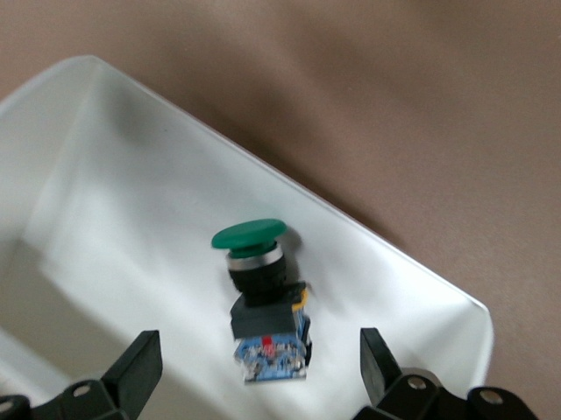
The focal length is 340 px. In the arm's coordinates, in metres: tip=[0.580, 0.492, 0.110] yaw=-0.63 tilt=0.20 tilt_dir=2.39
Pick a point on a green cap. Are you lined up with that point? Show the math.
Green cap: pixel (246, 240)
Going straight down, the gripper lands at: (265, 325)
Gap right in the picture ≈ -0.011 m
Gap up in the picture ≈ 0.044 m
Picture right, in the arm's axes = (cos(yaw), sin(yaw)) = (cos(-0.63), sin(-0.63)) = (0.808, -0.589)
Picture up, in the arm's axes = (-sin(yaw), cos(yaw)) = (0.589, 0.808)
Move = gap right · picture right + gap up · picture up = -0.011 · (0.808, -0.589) + 0.044 · (0.589, 0.808) = (0.017, 0.042) m
Target = tip + move = (0.580, 0.492) + (0.017, 0.042) = (0.597, 0.534) m
Distance to move = √(0.017² + 0.042²) = 0.045 m
Lined up (within 0.02 m)? 0.045 ≥ 0.02, so no
